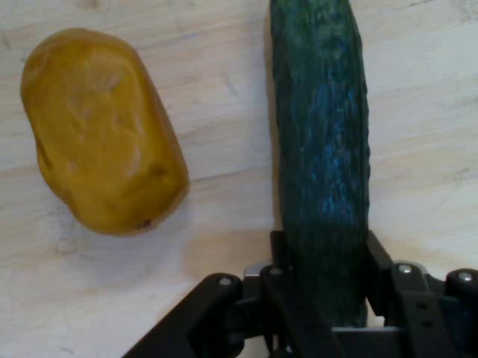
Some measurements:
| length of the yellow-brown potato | 8.9 centimeters |
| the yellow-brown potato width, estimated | 5.4 centimeters |
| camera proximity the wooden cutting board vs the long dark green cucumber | The long dark green cucumber |
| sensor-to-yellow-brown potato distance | 17.8 centimeters |
